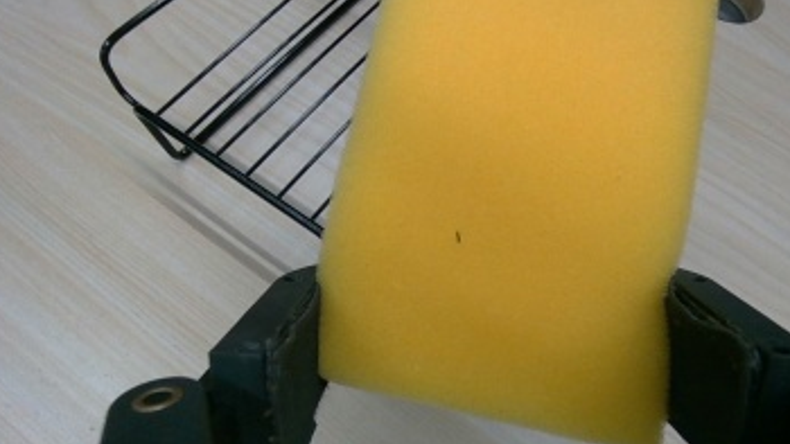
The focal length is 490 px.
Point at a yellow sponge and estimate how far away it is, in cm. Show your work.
Location: (511, 206)
Edges: (339, 181), (684, 224)
Span in the image = sqrt((684 - 339)^2 + (224 - 181)^2) = 348 px
Real span ≈ 6.6 cm
Depth = focal length * real span / span in the image = 490 * 6.6 / 348 = 9.3 cm
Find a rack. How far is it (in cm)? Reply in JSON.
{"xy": [258, 107], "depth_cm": 26.2}
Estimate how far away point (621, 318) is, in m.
0.089
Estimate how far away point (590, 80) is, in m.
0.092
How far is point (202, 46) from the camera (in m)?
0.274
